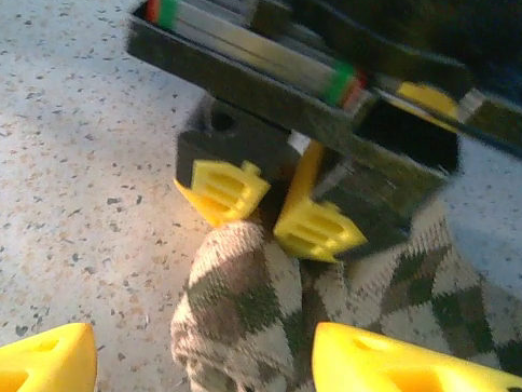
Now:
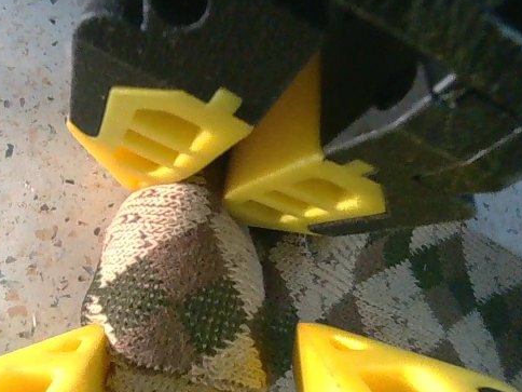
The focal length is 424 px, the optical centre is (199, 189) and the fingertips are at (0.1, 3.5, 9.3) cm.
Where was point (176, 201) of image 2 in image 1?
[241, 233]
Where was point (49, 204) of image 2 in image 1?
[162, 239]
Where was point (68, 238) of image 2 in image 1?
[173, 264]
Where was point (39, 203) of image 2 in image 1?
[156, 238]
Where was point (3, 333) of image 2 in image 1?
[126, 324]
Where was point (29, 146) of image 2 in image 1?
[152, 197]
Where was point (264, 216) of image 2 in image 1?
[304, 248]
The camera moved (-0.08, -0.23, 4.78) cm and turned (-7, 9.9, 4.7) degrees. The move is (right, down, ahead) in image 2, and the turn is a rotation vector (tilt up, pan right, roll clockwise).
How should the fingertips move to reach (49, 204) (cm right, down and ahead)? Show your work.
Same point in image 1: (162, 239)
Lens distortion: small
Without the rotation = (162, 239) rotated by (7, -9.9, -4.7) degrees = (89, 194)
Disparity in x = 89 - 49 = 40 px
Pixels from centre = 89 - 199 = -110 px
Depth = (focal length * move right - pixels from centre * move ahead) / disparity = (424 * (-0.08) - (-110) * 4.78) / 40 = (-33.92 - (-525.8)) / 40 = 491.88 / 40 = 12.3 cm
Right of the camera = (x - centre x) * depth / focal length = (49 - 199) * 12.3 / 424 = -4.4 cm
Down from the camera = (y - centre y) * depth / focal length = (204 - 189) * 12.3 / 424 = 0.4 cm
Offset = (right, down, depth) - fingertips = (-4.4, 0.4, 12.3) - (0.1, 3.5, 9.3) = (-4.5, -3.1, 3.0) cm
Between the fingers? no
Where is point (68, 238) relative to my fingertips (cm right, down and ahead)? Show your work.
Same point in image 1: (173, 264)
Lens distortion: small
Without the rotation = (173, 264) rotated by (7, -9.9, -4.7) degrees = (103, 217)
Disparity in x = 103 - 68 = 35 px
Pixels from centre = 103 - 199 = -96 px
Depth = (focal length * move right - pixels from centre * move ahead) / disparity = (424 * (-0.08) - (-96) * 4.78) / 35 = (-33.92 - (-458.88)) / 35 = 424.96 / 35 = 12.1 cm
Right of the camera = (x - centre x) * depth / focal length = (68 - 199) * 12.1 / 424 = -3.7 cm
Down from the camera = (y - centre y) * depth / focal length = (238 - 189) * 12.1 / 424 = 1.4 cm
Offset = (right, down, depth) - fingertips = (-3.7, 1.4, 12.1) - (0.1, 3.5, 9.3) = (-3.8, -2.1, 2.8) cm
Between the fingers? no
